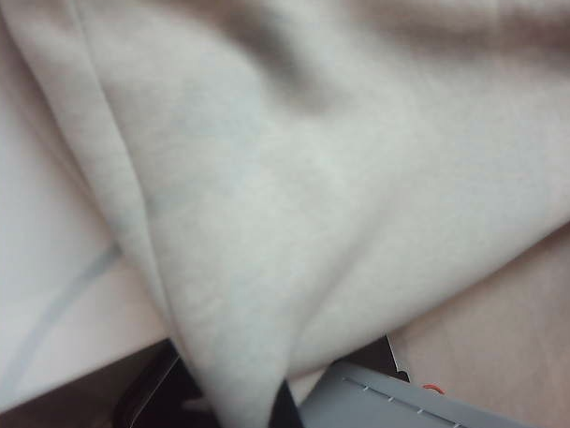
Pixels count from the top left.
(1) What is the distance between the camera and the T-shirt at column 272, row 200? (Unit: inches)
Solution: Roughly 4.9 inches.
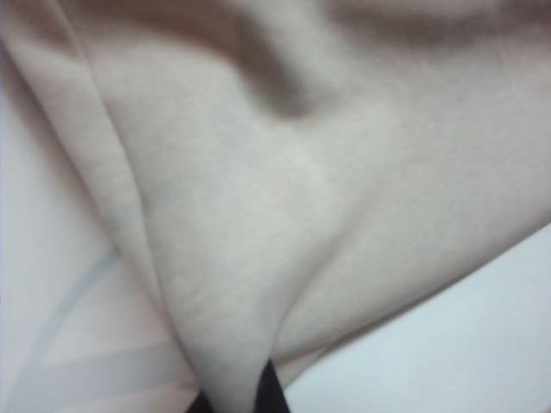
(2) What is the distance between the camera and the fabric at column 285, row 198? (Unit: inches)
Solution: Roughly 4.9 inches.
